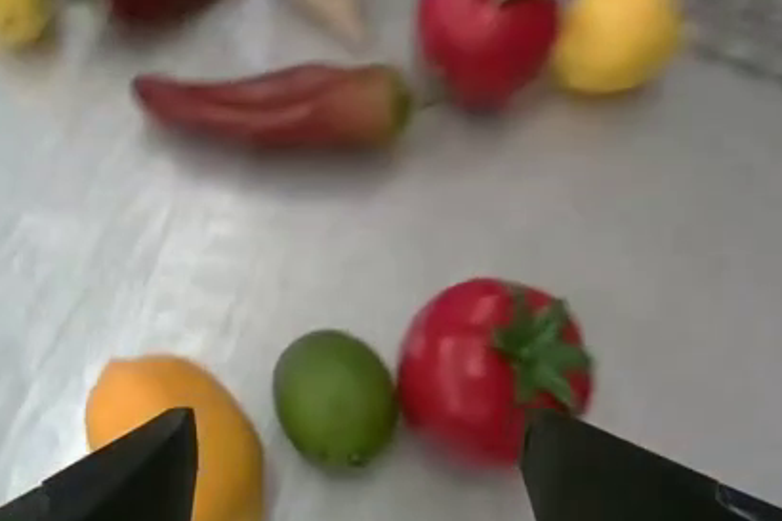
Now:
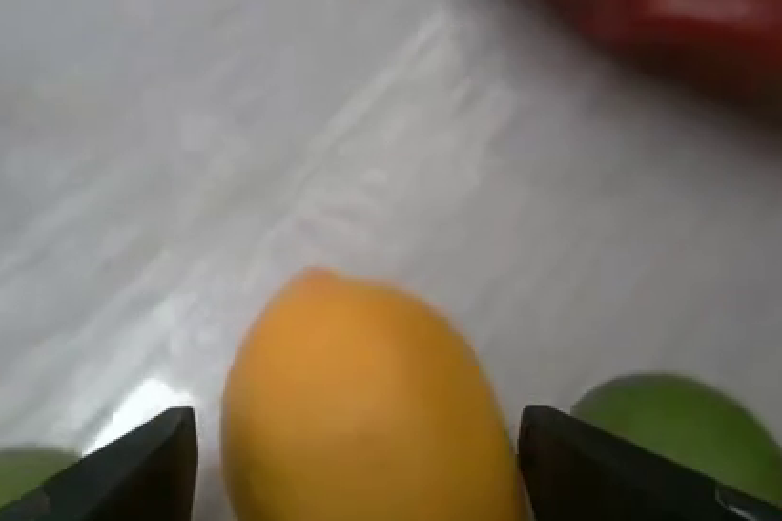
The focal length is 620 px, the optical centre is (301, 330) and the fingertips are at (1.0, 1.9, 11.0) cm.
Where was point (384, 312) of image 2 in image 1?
[154, 371]
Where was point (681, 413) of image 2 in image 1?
[322, 356]
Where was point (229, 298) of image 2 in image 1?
[80, 393]
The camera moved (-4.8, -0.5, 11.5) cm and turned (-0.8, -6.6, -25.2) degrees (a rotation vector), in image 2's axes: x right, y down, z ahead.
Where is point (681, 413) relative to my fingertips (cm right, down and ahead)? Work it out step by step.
Same point in image 1: (322, 356)
Lens distortion: small
Corrected for the turn = (322, 356) rotated by (0.8, 6.6, 25.2) degrees = (380, 370)
Shift in x = 380 − 681 = -301 px
Pixels from centre = 380 − 301 = 79 px
Depth = (focal length × move right − pixels from centre × move ahead) ÷ shift = (620 × (-4.8) − 79 × 11.5) ÷ (-301) = (-2976 − 908.5) ÷ (-301) = -3884.5 ÷ (-301) = 12.9 cm
Right of the camera = (x − centre x) × depth ÷ focal length = (681 − 301) × 12.9 ÷ 620 = 7.9 cm
Down from the camera = (y − centre y) × depth ÷ focal length = (413 − 330) × 12.9 ÷ 620 = 1.7 cm
Offset = (right, down, depth) − fingertips = (7.9, 1.7, 12.9) − (1.0, 1.9, 11.0) = (6.9, -0.2, 1.9) cm
Is that point where the fingertips would close? no
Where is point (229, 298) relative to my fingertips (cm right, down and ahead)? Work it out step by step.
Same point in image 1: (80, 393)
Lens distortion: small
Corrected for the turn = (80, 393) rotated by (0.8, 6.6, 25.2) degrees = (152, 301)
Shift in x = 152 − 229 = -77 px
Pixels from centre = 152 − 301 = -149 px
Depth = (focal length × move right − pixels from centre × move ahead) ÷ shift = (620 × (-4.8) − (-149) × 11.5) ÷ (-77) = (-2976 − (-1713.5)) ÷ (-77) = -1262.5 ÷ (-77) = 16.4 cm
Right of the camera = (x − centre x) × depth ÷ focal length = (229 − 301) × 16.4 ÷ 620 = -1.9 cm
Down from the camera = (y − centre y) × depth ÷ focal length = (298 − 330) × 16.4 ÷ 620 = -0.8 cm
Offset = (right, down, depth) − fingertips = (-1.9, -0.8, 16.4) − (1.0, 1.9, 11.0) = (-2.9, -2.7, 5.4) cm
Is that point where the fingertips would close? no
